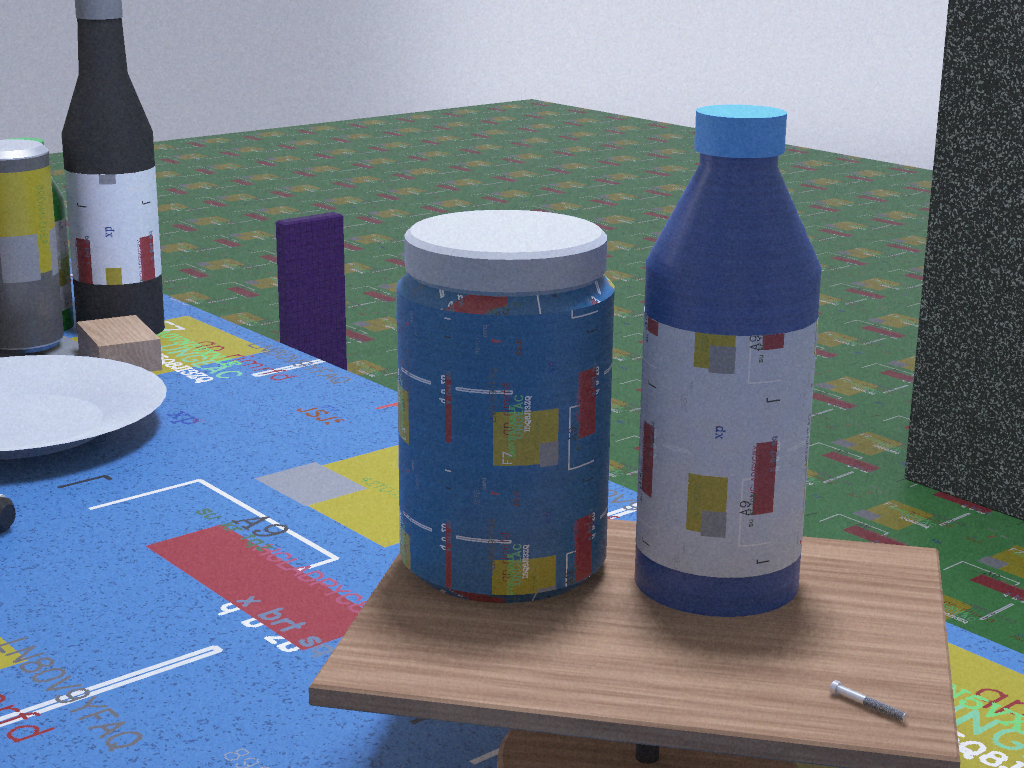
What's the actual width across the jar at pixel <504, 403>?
7.4 centimeters.
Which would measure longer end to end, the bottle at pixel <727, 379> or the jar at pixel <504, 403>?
The bottle.
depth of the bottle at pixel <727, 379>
53.0 centimeters.
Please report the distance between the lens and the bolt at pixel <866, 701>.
49.6 centimeters.
